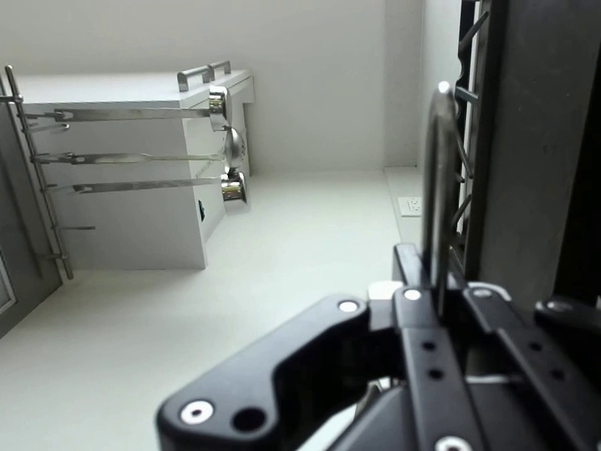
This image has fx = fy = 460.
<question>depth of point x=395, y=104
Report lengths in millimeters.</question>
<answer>1393 mm</answer>
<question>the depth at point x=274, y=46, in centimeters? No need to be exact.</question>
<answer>137 cm</answer>
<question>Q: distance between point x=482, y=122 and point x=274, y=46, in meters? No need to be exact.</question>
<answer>1.05 m</answer>
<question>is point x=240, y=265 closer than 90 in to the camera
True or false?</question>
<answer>true</answer>
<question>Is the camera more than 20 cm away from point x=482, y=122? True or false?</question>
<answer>true</answer>
